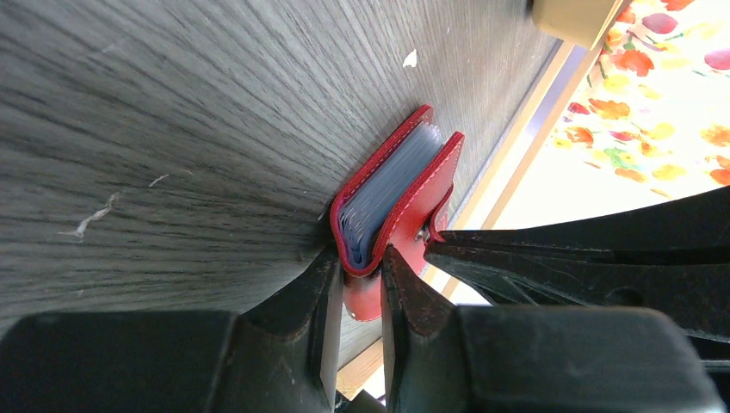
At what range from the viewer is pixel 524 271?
0.143 metres

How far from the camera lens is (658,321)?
0.034m

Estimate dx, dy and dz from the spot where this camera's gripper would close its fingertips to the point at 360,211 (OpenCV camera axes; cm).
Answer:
(0.1, -1.7, -1.7)

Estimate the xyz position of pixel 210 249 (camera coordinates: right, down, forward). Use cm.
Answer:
(-3.8, 1.0, 9.0)

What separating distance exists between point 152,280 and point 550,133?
1.389 feet

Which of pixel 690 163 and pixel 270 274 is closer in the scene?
pixel 270 274

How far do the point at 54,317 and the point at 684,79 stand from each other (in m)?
0.498

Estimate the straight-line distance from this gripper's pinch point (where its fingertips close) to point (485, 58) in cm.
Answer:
13.5

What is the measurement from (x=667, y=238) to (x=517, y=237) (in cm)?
4.8

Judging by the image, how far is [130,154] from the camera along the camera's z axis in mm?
60

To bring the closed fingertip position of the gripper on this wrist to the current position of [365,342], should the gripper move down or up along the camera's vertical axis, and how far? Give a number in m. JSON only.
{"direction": "down", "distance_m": 0.116}

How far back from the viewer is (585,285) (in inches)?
5.01

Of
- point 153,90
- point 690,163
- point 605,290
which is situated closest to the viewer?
point 153,90

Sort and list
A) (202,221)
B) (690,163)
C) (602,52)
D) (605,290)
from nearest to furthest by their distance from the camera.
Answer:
(202,221) < (605,290) < (602,52) < (690,163)

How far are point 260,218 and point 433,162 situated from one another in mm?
66

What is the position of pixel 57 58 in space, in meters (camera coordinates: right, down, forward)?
(-0.038, -0.019, 0.045)

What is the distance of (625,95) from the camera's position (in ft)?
1.345

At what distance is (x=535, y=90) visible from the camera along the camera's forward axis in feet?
1.363

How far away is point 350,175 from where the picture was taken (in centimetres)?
13.6

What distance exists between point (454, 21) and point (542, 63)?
0.320 meters

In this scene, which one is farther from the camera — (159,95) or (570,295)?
(570,295)

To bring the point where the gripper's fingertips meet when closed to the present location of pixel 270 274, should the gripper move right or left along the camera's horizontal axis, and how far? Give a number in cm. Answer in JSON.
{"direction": "left", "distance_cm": 2.9}

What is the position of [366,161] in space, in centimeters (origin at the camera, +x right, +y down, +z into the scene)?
(0.1, -1.8, 14.1)

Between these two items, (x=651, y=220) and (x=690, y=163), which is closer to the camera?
(x=651, y=220)

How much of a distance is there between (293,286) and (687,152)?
52.8 centimetres

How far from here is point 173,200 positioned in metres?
0.072

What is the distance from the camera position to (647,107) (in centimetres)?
40.7
